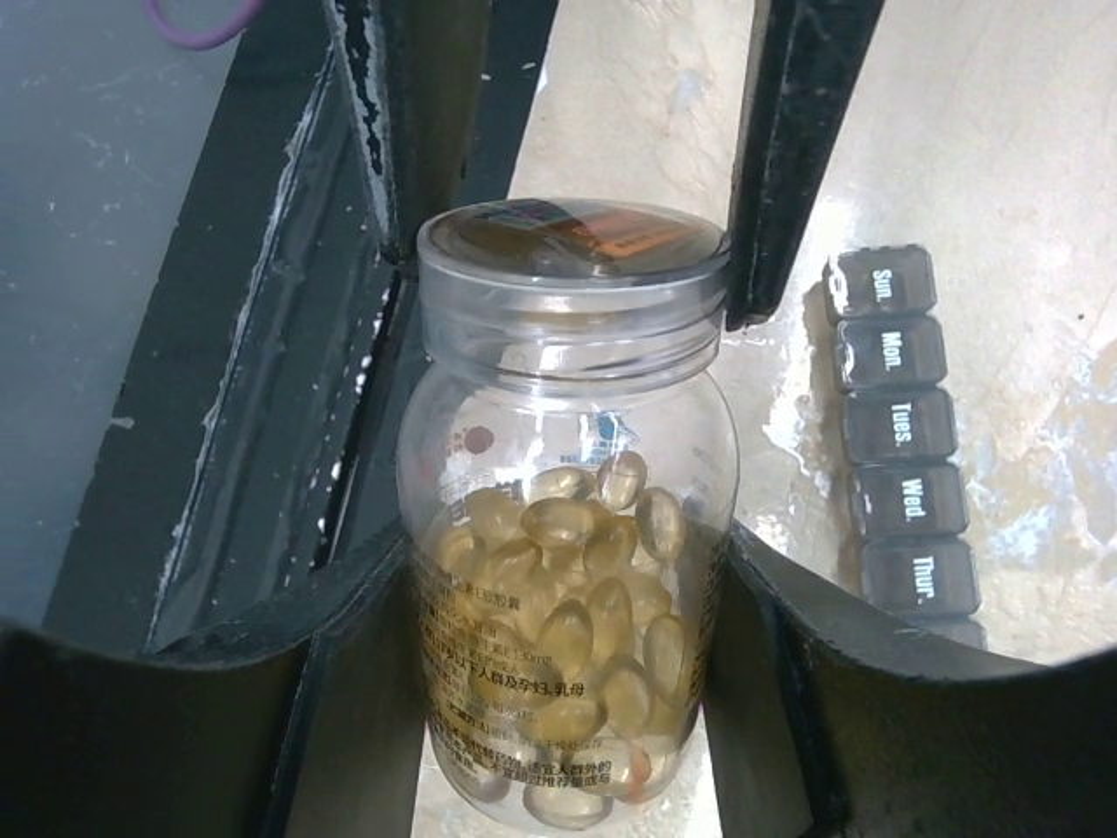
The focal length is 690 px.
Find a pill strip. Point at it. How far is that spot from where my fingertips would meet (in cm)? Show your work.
Where the fingertips would meet: pixel (565, 512), depth ~ 14.9 cm
Pill strip: pixel (910, 515), depth ~ 25.1 cm
Forward = object depth - fingertip depth = 25.1 - 14.9 = 10.2 cm
Right of the fingertips ~ 12.5 cm
Down from the fingertips ~ 1.4 cm
Distance = sqrt(forward**2 + right**2 + down**2) = sqrt(10.2**2 + 12.5**2 + 1.4**2) = 16.2 cm
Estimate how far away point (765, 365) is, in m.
0.289
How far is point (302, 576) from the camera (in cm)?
29.2
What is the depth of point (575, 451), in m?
0.092
